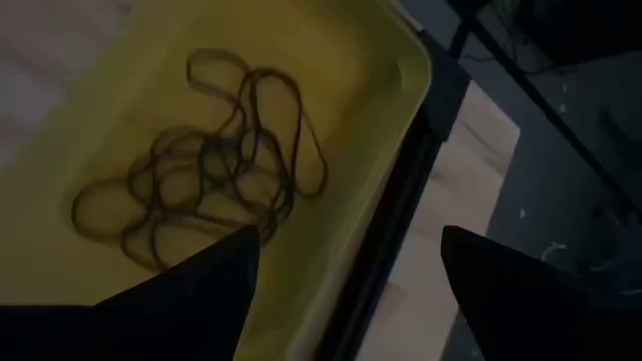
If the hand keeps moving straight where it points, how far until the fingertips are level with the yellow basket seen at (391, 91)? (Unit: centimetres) approximately 11.1 centimetres
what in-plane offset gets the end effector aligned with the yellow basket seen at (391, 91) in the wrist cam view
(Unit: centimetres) right: 3.1 centimetres; up: 3.7 centimetres
